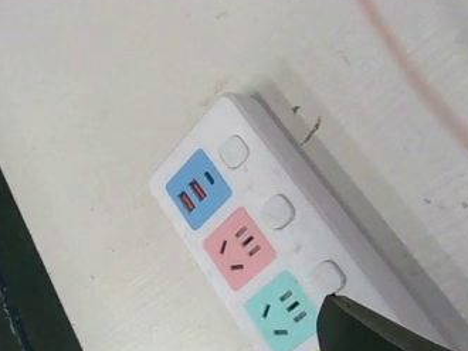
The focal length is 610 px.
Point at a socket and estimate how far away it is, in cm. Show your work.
Location: (240, 249)
Endpoints: (220, 225), (257, 274)
Span in pixels = √((257 - 220)² + (274 - 225)²) = 61 px
Physical span ≈ 3.3 cm
Distance = focal length · physical span / span in pixels = 610 · 3.3 / 61 = 33.0 cm
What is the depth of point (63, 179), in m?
0.454
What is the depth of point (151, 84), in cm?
39.5
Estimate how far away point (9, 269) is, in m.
0.503
